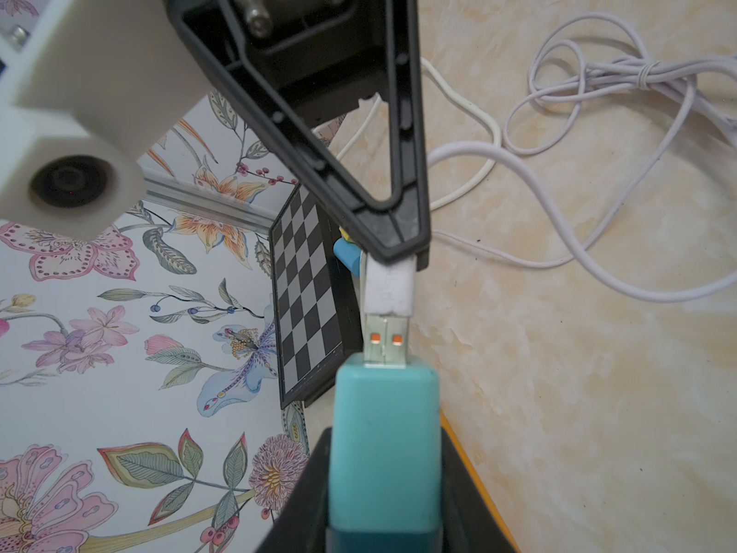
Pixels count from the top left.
the depth at the spot at pixel (403,267)?
(A) 5.6cm (B) 8.0cm
=> (B) 8.0cm
the depth at the spot at pixel (626,502)?
(A) 16.8cm (B) 9.1cm (C) 57.2cm (D) 31.0cm
=> (A) 16.8cm
the depth at the spot at pixel (86,400)?
(A) 36.8cm (B) 71.8cm
=> (A) 36.8cm
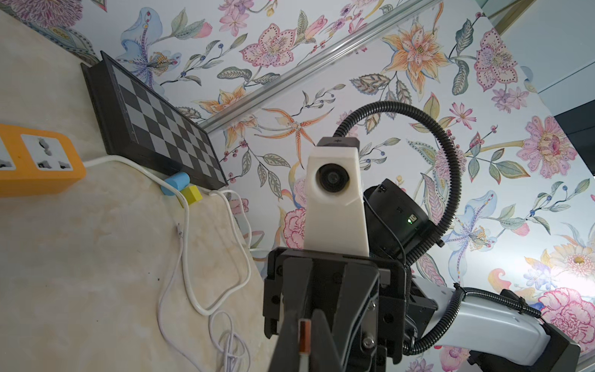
the depth at the spot at pixel (55,159)?
(A) 9.9cm (B) 15.5cm (C) 6.3cm (D) 24.3cm
=> (D) 24.3cm
the depth at the spot at pixel (252,61)?
(A) 66.3cm (B) 116.2cm (C) 203.5cm
=> (A) 66.3cm
the depth at the spot at pixel (26,103)?
(A) 27.8cm (B) 18.9cm
=> (A) 27.8cm
